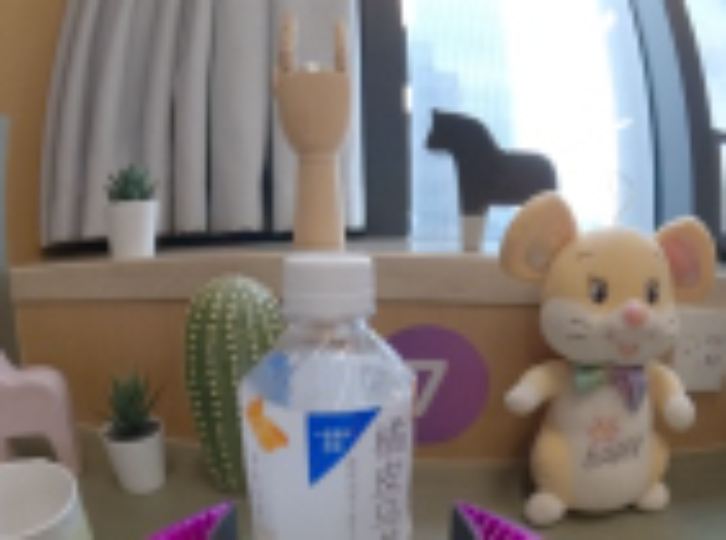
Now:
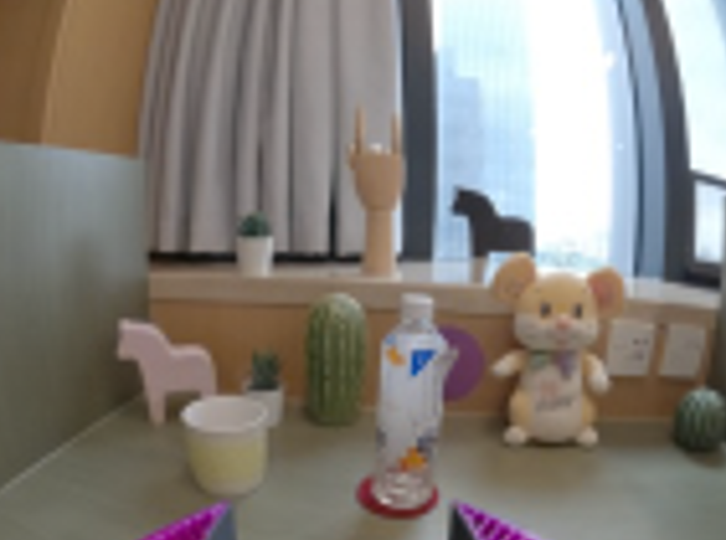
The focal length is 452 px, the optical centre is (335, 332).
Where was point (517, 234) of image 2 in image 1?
[531, 172]
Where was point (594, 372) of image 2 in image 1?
[673, 396]
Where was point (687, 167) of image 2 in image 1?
[710, 129]
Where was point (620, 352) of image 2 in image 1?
[690, 357]
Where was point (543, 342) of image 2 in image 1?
[596, 349]
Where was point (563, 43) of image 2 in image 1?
out of view
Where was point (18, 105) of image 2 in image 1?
out of view
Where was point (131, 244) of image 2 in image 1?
out of view
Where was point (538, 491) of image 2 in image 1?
out of view
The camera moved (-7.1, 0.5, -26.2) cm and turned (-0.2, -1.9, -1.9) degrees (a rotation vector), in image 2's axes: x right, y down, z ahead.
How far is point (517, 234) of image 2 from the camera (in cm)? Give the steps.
Match in image 1: (531, 172)
Lens distortion: too large to triangulate
Depth by eye: about 65.6 cm
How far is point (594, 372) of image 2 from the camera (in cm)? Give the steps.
Match in image 1: (673, 396)
Lens distortion: too large to triangulate
Depth by eye: about 54.2 cm
